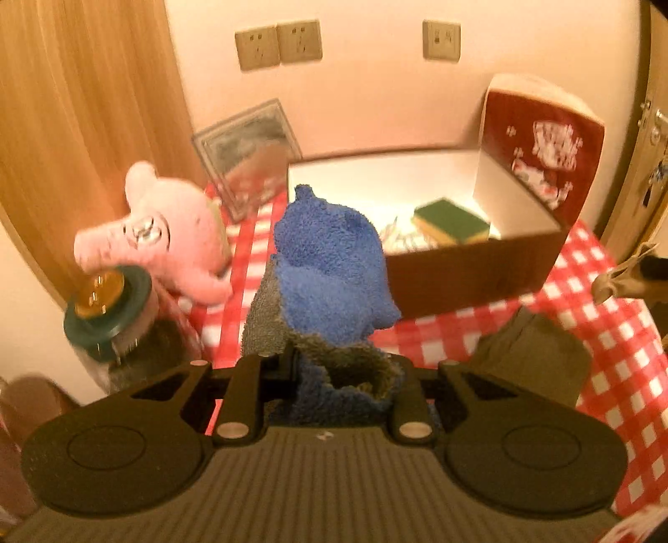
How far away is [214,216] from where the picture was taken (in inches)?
15.66

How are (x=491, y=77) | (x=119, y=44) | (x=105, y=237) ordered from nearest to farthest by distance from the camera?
(x=105, y=237) → (x=119, y=44) → (x=491, y=77)

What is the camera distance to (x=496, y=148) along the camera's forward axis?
1.510 ft

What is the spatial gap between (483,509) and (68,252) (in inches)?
15.15

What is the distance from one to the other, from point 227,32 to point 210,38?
3.8cm

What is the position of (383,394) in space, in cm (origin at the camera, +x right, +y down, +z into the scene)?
(1.6, 3.4, 7.6)

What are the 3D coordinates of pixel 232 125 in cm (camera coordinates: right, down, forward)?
(-16.5, -25.1, 50.1)

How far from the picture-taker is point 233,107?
0.59 metres

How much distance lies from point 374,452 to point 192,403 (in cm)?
4.8

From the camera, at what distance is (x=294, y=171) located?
1.551 feet

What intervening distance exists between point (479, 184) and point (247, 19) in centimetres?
55.3

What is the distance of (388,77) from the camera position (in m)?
0.56

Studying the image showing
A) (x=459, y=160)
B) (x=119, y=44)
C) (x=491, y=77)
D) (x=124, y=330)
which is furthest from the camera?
(x=491, y=77)

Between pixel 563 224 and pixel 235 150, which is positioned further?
pixel 235 150

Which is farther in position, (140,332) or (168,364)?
(168,364)

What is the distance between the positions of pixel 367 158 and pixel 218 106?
1.197 feet

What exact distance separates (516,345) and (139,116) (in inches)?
24.55

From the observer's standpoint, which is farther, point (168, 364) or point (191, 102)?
point (191, 102)

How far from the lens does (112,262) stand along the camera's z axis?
0.917ft

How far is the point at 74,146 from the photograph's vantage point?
0.846 ft

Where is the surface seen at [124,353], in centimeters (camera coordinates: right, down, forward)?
(-16.4, 7.2, 21.0)

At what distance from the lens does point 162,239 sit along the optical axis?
336mm

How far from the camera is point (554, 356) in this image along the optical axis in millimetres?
279
